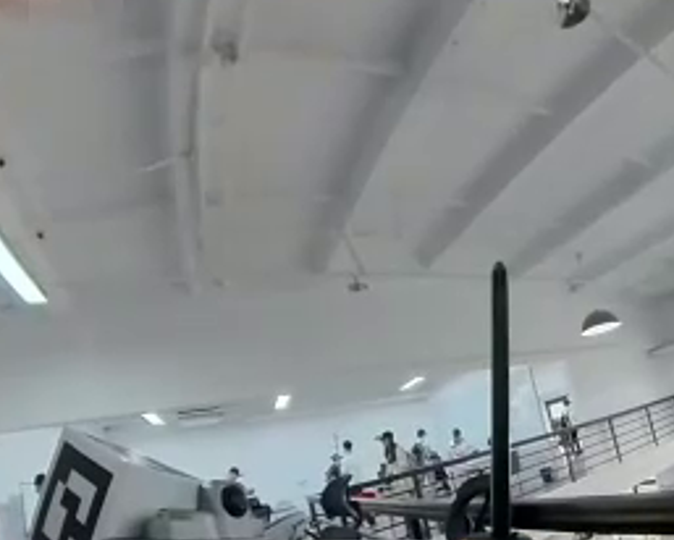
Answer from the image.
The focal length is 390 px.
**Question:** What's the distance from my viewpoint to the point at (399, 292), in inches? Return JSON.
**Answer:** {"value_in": 223.5}

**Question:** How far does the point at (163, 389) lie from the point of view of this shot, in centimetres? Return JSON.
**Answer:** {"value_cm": 516.3}

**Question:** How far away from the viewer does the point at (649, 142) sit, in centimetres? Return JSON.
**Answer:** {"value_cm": 344.8}

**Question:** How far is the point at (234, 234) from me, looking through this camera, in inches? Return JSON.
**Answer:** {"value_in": 180.7}

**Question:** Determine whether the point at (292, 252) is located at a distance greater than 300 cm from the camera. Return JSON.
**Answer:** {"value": true}

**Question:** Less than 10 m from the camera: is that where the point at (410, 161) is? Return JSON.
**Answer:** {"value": true}

